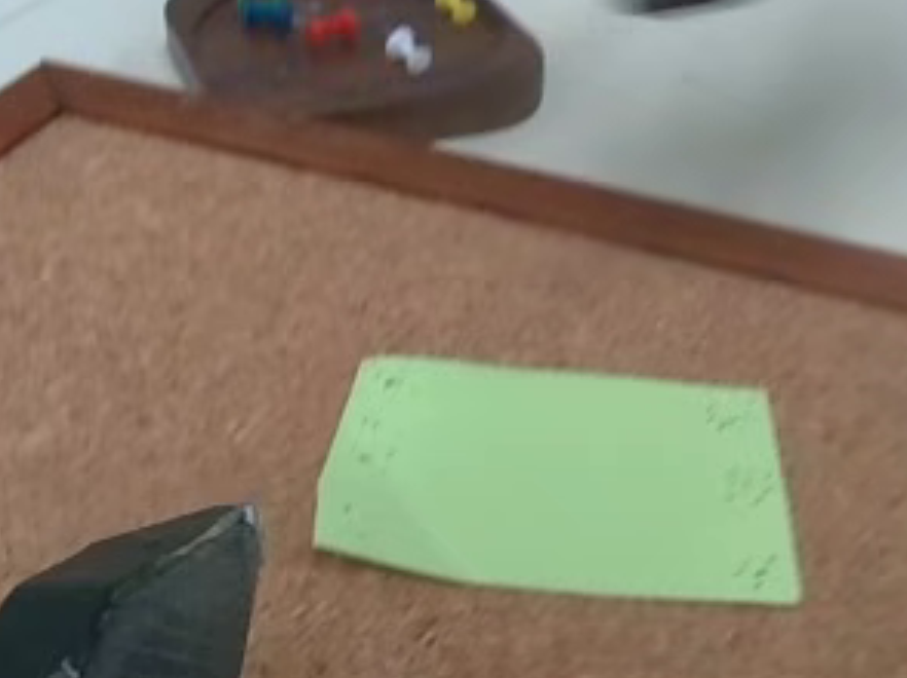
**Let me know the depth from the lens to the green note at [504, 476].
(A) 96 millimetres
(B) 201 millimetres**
(B)

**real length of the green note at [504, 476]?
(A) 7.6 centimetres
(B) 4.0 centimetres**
(A)

